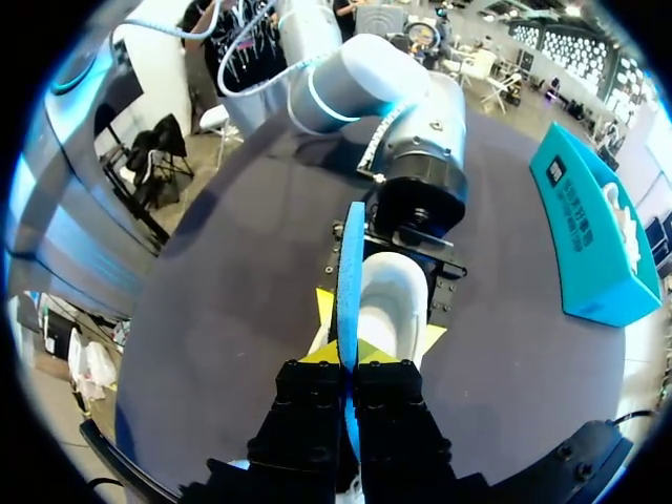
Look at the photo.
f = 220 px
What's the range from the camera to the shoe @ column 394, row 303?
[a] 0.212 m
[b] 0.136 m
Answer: [b] 0.136 m
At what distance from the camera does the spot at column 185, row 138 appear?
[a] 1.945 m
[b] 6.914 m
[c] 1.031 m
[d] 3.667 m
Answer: [a] 1.945 m
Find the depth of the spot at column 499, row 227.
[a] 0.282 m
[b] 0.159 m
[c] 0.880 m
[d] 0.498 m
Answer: [a] 0.282 m
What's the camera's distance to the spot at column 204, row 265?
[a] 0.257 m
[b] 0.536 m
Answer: [a] 0.257 m
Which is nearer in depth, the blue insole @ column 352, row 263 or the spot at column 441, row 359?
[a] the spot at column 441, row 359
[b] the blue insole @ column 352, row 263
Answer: [b] the blue insole @ column 352, row 263
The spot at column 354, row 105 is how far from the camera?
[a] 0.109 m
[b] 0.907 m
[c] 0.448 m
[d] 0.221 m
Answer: [d] 0.221 m
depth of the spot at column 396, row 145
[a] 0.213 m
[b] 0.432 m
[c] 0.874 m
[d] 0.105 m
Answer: [a] 0.213 m
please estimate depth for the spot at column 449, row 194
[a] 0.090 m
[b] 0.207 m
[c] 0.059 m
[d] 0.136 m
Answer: [d] 0.136 m
